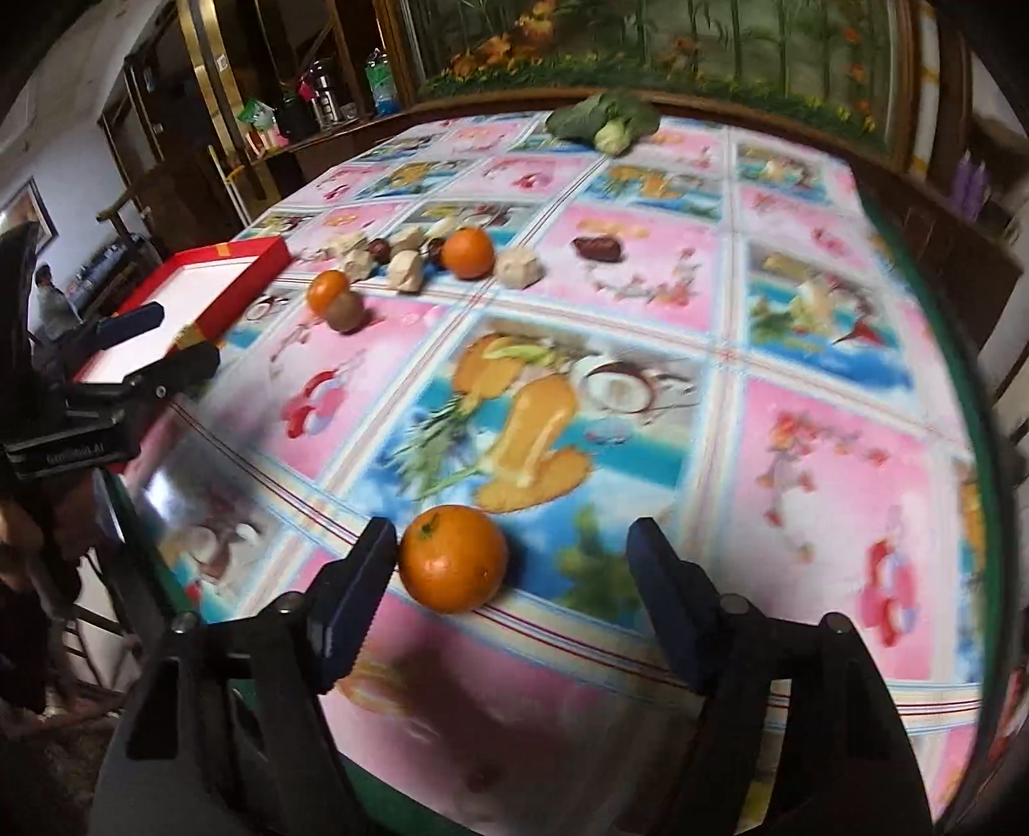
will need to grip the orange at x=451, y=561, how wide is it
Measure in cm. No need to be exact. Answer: 3
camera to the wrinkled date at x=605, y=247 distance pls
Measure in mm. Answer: 221
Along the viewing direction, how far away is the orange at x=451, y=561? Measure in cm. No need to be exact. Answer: 10
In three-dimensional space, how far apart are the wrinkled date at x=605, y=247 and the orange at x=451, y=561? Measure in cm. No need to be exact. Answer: 20
